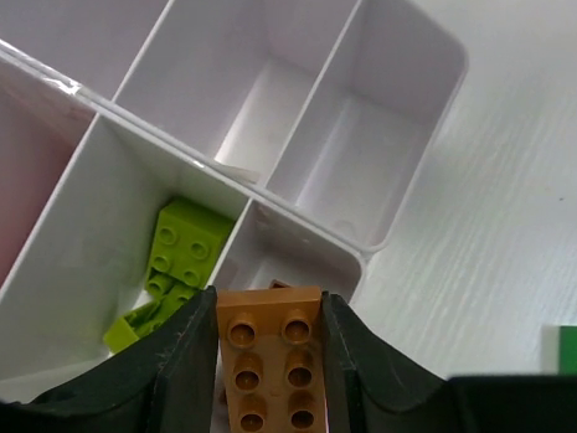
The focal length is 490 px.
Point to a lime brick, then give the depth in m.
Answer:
(186,246), 0.223 m

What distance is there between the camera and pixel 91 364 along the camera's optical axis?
0.221 metres

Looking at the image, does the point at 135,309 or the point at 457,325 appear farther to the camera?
the point at 457,325

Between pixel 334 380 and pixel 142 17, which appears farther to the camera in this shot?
pixel 142 17

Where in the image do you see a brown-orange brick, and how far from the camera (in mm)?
(269, 382), 146 mm

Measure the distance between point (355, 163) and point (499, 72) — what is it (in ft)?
0.315

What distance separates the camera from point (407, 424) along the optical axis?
4.4 cm

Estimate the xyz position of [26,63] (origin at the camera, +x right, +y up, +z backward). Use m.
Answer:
(-0.077, 0.045, -0.145)

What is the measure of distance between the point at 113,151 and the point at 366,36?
12.0 cm

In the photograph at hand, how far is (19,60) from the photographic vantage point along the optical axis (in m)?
0.145

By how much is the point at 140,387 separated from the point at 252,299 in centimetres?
6.7

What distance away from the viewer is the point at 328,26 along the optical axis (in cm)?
22.7

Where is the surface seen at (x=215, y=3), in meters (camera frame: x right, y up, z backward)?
(-0.028, 0.080, -0.188)

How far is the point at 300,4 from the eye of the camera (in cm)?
22.1

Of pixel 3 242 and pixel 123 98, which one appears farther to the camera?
pixel 3 242

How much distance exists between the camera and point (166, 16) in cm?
15.9

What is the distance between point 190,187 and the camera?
0.200 m

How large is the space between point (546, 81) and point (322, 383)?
219 mm

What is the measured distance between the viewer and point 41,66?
146mm
